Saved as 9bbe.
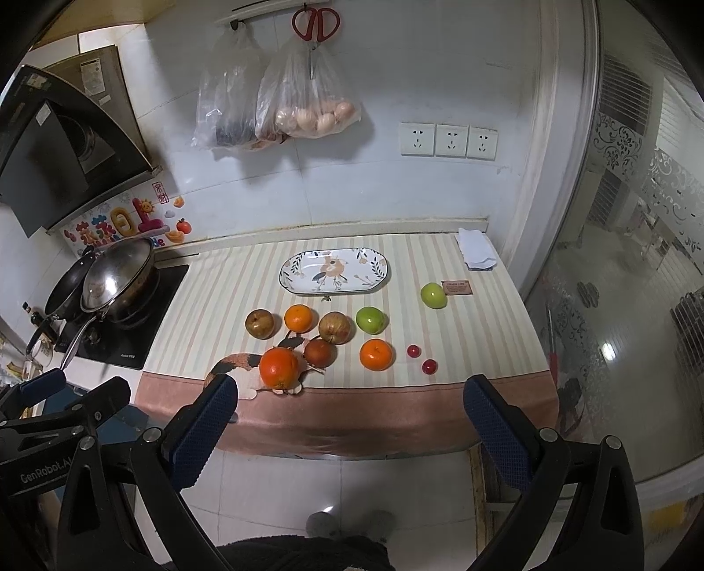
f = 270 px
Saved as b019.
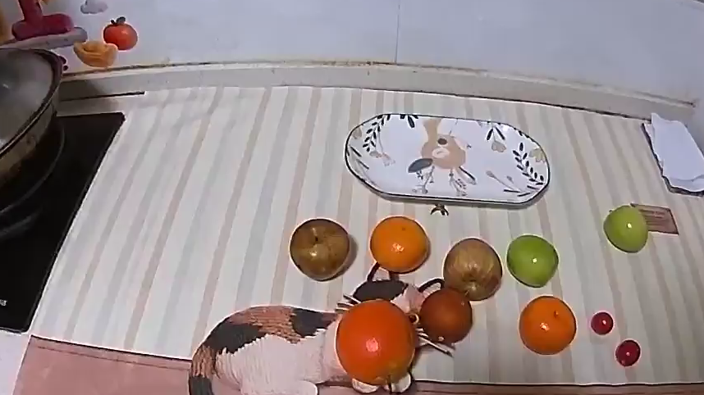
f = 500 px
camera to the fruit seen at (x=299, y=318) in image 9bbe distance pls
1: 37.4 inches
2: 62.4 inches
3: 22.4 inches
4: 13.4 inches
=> 3
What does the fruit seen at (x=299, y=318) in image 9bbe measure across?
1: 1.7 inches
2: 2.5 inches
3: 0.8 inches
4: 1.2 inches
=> 2
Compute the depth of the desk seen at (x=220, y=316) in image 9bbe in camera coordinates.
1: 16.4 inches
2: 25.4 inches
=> 2
